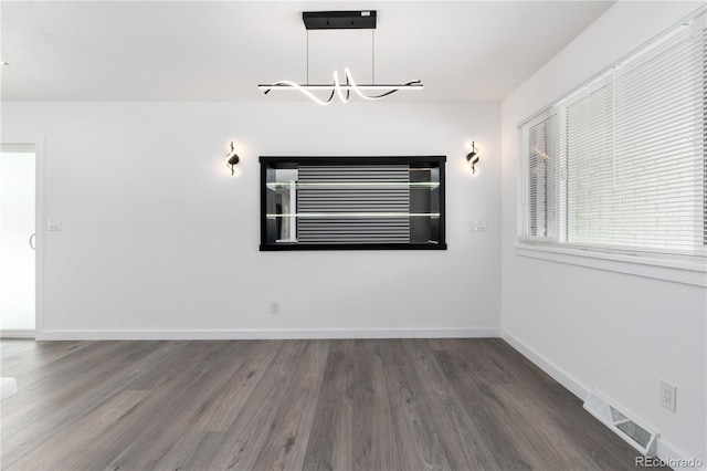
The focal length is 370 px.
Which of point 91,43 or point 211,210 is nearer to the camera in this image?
point 91,43

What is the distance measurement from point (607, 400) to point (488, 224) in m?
1.96

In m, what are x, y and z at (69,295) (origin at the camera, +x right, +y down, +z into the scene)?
(-2.95, 0.63, 3.81)

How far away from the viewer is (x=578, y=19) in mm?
2305

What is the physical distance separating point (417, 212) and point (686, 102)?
240 cm

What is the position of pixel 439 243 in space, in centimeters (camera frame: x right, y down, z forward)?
(88, 9, 380)

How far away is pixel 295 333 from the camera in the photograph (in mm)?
3797

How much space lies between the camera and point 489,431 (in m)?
2.04

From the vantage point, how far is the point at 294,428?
82.3 inches

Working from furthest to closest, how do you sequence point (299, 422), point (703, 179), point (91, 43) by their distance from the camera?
point (91, 43) > point (299, 422) > point (703, 179)

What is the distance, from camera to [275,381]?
273 cm

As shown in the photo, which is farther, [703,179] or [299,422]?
[299,422]

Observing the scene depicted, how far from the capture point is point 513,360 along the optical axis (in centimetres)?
315

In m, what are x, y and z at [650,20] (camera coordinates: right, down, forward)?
(1.53, -1.11, 1.90)

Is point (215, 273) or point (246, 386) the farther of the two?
point (215, 273)

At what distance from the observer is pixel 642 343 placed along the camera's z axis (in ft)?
6.42

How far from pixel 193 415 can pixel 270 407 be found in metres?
0.45

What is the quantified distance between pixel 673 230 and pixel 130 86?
4153mm

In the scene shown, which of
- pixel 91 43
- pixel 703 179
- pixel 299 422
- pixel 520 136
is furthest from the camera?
pixel 520 136

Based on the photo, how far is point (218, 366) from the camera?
3.05 meters

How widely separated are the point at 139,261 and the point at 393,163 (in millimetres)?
2823

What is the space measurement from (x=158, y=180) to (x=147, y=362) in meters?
1.79

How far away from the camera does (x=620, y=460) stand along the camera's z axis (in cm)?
179
